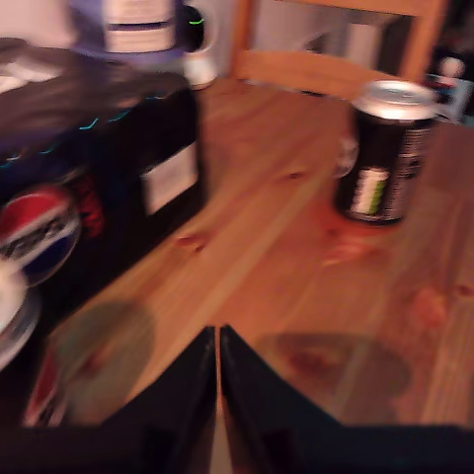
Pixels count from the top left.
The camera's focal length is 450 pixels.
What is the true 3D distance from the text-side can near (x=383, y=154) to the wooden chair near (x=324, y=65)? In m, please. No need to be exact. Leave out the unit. 0.45
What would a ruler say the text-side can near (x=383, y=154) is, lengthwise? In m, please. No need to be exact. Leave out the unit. 0.12
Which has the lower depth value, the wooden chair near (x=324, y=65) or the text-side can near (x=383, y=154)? text-side can
